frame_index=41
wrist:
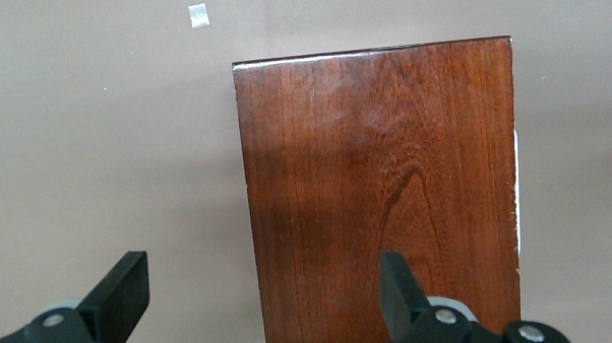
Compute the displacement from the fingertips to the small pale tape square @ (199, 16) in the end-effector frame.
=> Left 11.5 cm / up 16.7 cm / forward 39.6 cm
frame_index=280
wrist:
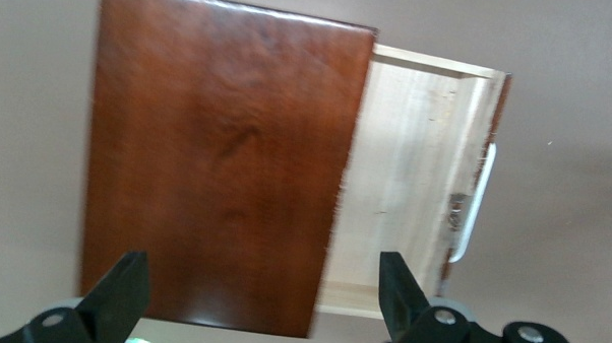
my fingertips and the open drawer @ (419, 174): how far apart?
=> 37.4 cm
